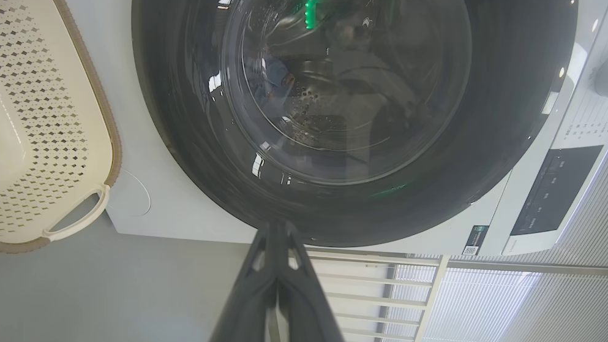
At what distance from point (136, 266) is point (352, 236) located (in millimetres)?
522

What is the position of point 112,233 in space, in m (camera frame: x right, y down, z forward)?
(-0.391, 0.129, 0.581)

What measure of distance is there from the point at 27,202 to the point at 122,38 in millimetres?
244

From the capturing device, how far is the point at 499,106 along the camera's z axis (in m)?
0.34

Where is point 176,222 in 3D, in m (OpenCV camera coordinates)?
(-0.234, 0.095, 0.532)

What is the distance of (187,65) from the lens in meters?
0.34

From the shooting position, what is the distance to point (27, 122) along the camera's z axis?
38.9cm

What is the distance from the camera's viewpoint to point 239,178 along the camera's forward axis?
0.41m

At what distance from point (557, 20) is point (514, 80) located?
0.207 feet

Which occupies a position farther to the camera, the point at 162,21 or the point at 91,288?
the point at 91,288

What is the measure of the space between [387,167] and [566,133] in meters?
0.20

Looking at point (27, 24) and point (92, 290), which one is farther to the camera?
point (92, 290)

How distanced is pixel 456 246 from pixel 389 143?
0.20 m

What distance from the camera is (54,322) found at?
43.6cm

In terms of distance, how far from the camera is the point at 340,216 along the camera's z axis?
1.377 ft

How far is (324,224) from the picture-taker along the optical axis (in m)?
0.42

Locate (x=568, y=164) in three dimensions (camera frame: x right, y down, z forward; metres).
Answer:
(0.328, -0.008, 0.380)

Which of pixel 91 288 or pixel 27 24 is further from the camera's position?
pixel 91 288

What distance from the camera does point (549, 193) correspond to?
40.6 cm

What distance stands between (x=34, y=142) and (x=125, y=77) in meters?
0.17

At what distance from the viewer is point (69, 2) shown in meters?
0.34
